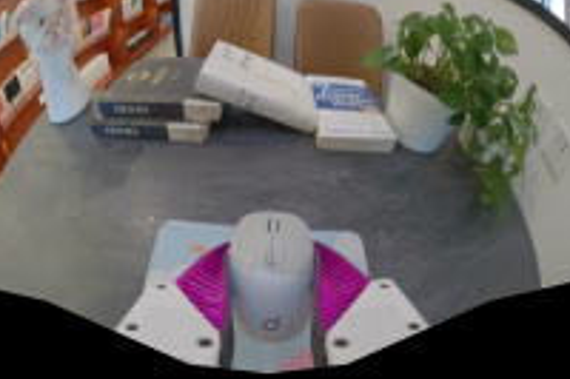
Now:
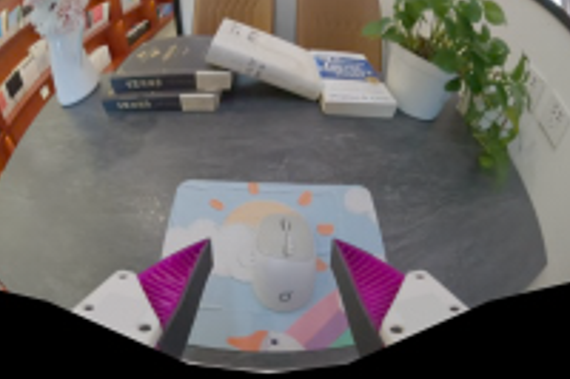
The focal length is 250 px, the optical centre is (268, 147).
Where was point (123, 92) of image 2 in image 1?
[111, 117]
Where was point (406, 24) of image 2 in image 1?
[410, 53]
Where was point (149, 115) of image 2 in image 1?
[136, 143]
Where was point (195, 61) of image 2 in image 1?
[184, 88]
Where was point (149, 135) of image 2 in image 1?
[135, 165]
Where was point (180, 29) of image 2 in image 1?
[179, 43]
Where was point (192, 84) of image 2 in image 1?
[180, 113]
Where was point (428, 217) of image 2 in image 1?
[422, 264]
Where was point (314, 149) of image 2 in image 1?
[305, 189]
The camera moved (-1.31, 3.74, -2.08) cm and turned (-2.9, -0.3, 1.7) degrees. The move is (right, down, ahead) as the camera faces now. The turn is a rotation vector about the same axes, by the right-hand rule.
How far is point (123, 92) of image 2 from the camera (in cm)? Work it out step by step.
Match in image 1: (111, 117)
Lens distortion: too large to triangulate
Depth by eye ~ 40.9 cm
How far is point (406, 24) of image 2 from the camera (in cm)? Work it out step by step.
Match in image 1: (410, 53)
Lens distortion: too large to triangulate
Depth by eye ~ 33.4 cm
